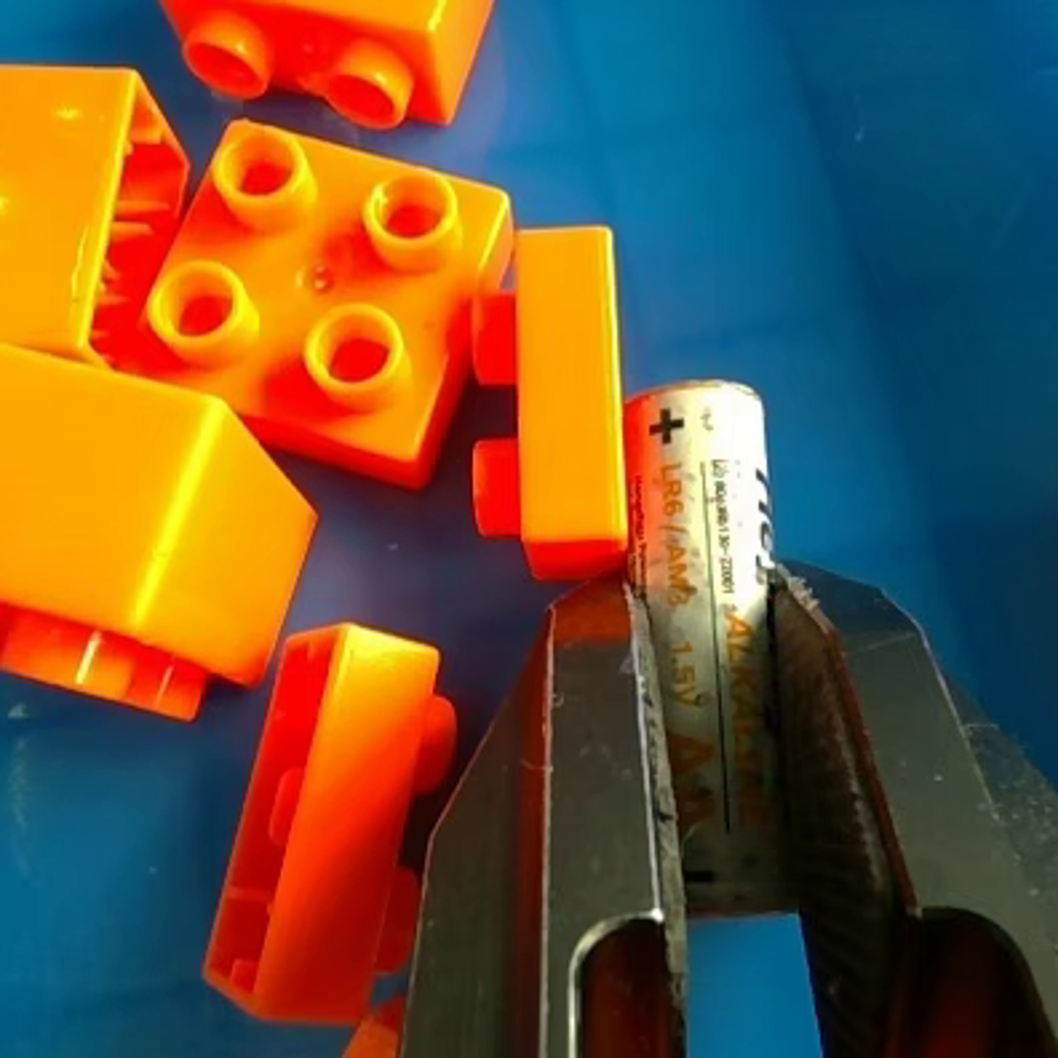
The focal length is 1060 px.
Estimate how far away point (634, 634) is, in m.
0.083
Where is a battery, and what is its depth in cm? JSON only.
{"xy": [698, 431], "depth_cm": 9.5}
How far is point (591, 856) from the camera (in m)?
0.061
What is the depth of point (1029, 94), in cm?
12.1
